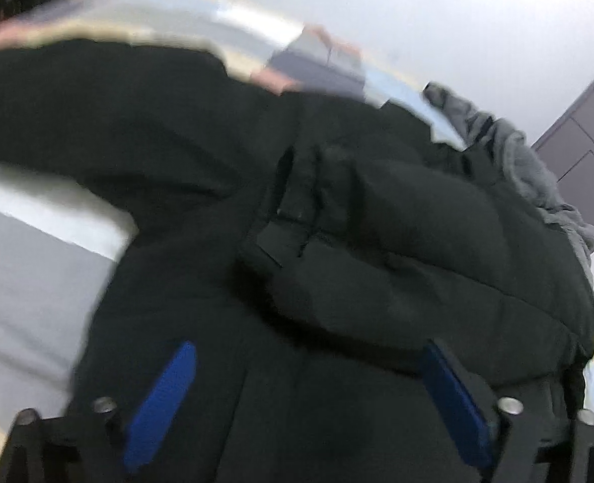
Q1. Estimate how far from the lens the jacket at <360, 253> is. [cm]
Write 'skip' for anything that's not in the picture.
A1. 20.0cm.

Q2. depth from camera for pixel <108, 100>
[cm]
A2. About 19.2cm.

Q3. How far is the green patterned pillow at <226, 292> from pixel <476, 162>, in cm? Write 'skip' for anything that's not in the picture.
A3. skip

